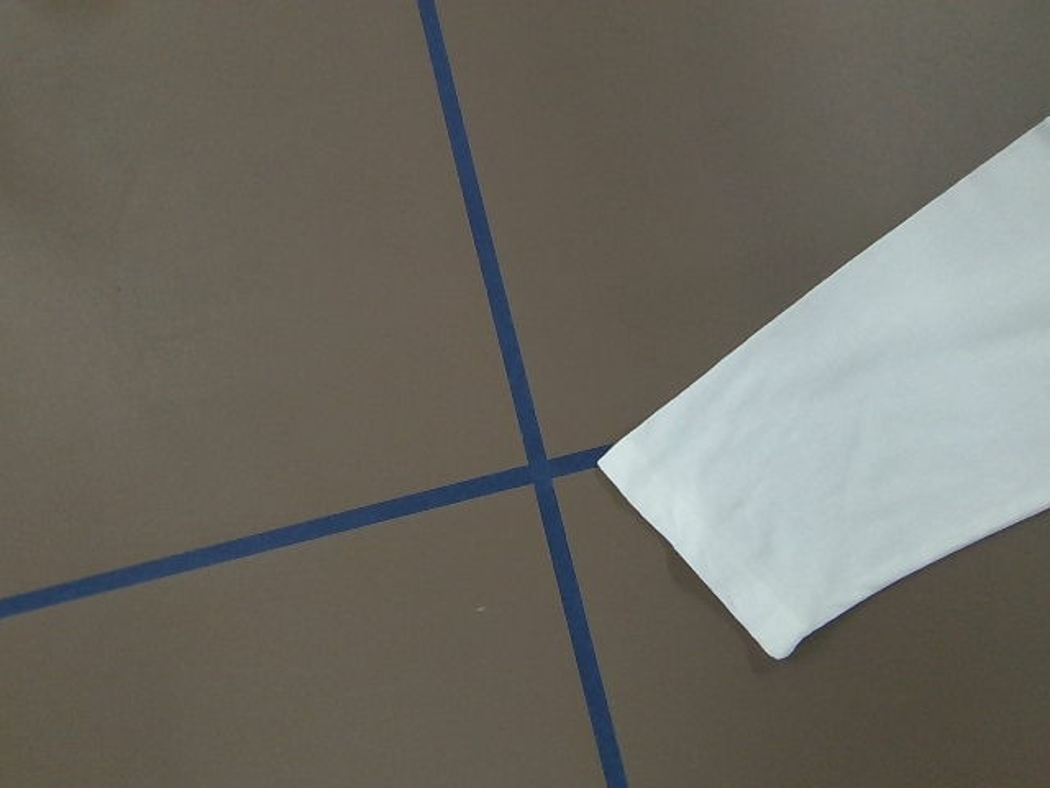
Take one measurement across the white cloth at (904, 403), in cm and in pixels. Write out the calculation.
True size ≈ 14.6 cm
Edges: (819, 285), (995, 529)
Size in pixels = √((995 - 819)² + (529 - 285)²) = 301 px
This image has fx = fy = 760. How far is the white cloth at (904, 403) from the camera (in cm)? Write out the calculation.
Distance from the camera = focal length · true size / size in pixels = 760 · 14.6 / 301 = 36.9 cm
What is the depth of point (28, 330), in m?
0.431
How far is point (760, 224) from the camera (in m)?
0.408
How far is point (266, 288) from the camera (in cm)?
42.4
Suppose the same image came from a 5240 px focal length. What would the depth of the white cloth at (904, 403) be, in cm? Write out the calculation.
Distance from the camera = focal length · true size / size in pixels = 5240 · 14.6 / 301 = 254.2 cm
